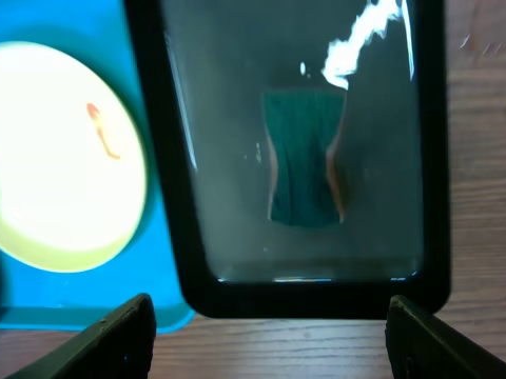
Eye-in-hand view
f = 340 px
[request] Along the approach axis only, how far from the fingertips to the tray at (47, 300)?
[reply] Roughly 0.188 m.
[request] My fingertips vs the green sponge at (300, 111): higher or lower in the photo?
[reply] The fingertips are lower in the photo.
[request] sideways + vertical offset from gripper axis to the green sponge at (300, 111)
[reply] Adjust 0.019 m to the right and 0.026 m up.
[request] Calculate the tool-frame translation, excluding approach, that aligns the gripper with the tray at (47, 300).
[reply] The alignment correction needed for the tray at (47, 300) in the gripper's frame is 0.222 m to the left and 0.171 m down.
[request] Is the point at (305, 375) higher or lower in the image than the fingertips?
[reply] The point at (305, 375) is lower in the image.
